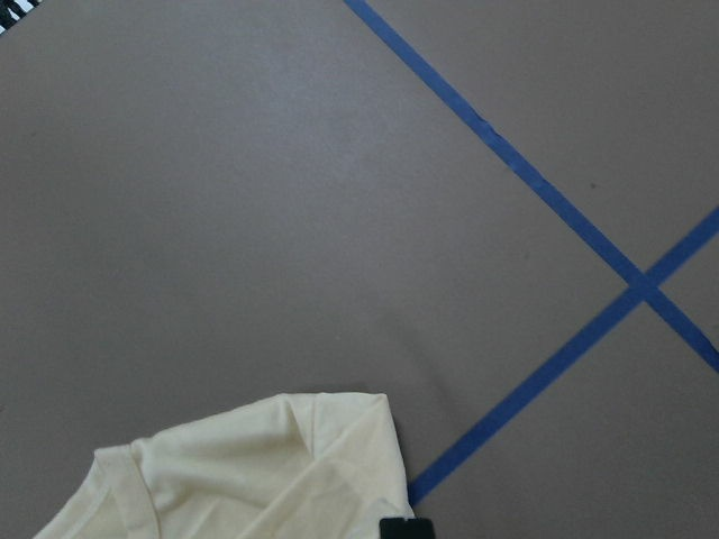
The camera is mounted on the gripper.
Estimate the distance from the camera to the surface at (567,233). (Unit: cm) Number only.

28.8

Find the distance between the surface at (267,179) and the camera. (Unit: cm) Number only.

31.7

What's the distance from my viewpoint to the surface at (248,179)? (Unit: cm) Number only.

31.9

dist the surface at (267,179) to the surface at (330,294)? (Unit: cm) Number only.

8.2

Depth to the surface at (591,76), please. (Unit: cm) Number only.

30.5

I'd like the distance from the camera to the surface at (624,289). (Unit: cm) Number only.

27.9

